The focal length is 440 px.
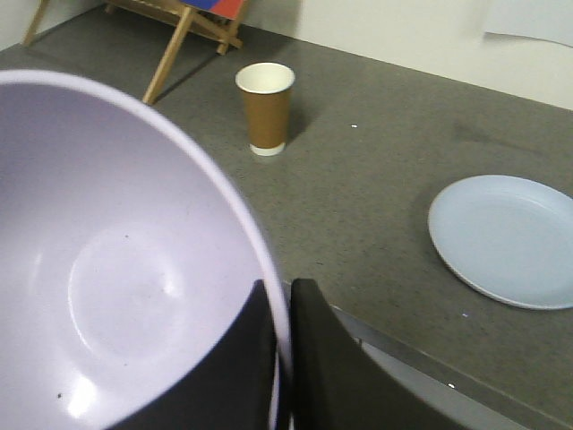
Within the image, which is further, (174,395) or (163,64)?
(163,64)

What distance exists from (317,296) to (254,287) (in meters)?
0.016

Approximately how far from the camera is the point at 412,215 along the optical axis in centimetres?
65.9

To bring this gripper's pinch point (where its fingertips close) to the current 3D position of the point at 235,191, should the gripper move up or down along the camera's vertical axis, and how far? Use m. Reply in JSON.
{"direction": "up", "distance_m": 0.033}

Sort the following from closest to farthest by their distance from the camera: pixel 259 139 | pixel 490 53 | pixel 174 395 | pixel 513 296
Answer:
pixel 174 395 → pixel 513 296 → pixel 259 139 → pixel 490 53

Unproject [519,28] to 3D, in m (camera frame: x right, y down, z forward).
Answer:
(0.413, -0.307, 0.792)

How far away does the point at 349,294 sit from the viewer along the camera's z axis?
56.4 cm

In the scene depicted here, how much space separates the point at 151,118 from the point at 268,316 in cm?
6.2

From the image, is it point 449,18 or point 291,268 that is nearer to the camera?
point 291,268

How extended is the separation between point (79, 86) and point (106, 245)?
0.076 metres

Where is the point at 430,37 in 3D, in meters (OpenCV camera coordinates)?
(0.292, -0.333, 0.906)

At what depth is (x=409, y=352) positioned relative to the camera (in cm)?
50.7

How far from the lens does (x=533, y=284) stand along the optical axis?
55.3cm

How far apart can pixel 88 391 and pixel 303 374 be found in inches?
4.84

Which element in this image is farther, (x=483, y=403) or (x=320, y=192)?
(x=320, y=192)

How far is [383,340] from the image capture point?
52.1cm

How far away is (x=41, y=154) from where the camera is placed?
0.153 meters

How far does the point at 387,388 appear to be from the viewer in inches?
2.78

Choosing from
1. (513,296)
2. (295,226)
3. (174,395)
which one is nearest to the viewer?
(174,395)

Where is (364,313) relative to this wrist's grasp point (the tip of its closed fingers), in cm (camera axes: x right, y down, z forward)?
(9.6, 10.6, 42.2)

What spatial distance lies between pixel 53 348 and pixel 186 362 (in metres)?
0.052

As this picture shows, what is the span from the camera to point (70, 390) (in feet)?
0.548

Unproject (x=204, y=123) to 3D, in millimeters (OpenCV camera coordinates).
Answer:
(-158, -154, 872)

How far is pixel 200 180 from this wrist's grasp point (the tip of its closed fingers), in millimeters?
54

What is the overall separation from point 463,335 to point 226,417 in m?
0.519

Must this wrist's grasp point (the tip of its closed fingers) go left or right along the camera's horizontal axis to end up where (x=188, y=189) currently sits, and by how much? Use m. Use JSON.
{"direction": "left", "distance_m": 0.033}

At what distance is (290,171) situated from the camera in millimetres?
747
